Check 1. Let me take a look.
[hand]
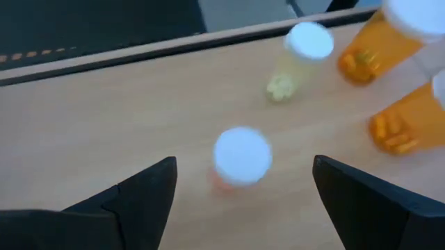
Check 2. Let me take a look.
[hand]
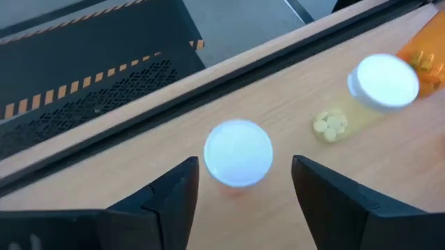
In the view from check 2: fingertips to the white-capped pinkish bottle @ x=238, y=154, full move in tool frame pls About 0.5 centimeters left, 1.8 centimeters up and 2.2 centimeters back.
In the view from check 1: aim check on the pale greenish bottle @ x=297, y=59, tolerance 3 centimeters No
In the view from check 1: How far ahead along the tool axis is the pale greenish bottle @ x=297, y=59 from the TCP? I'd say 4.0 centimeters.
